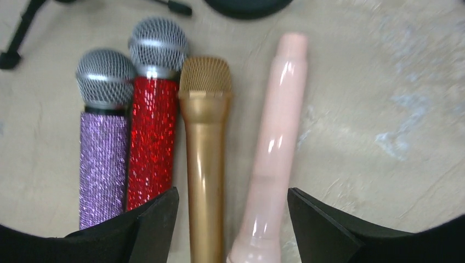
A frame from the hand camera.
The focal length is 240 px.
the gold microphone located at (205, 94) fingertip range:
8.2 cm
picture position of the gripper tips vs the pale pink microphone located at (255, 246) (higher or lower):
higher
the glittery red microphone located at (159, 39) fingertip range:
13.3 cm
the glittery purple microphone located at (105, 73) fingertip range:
14.8 cm
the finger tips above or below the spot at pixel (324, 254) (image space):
above
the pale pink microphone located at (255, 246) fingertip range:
8.0 cm
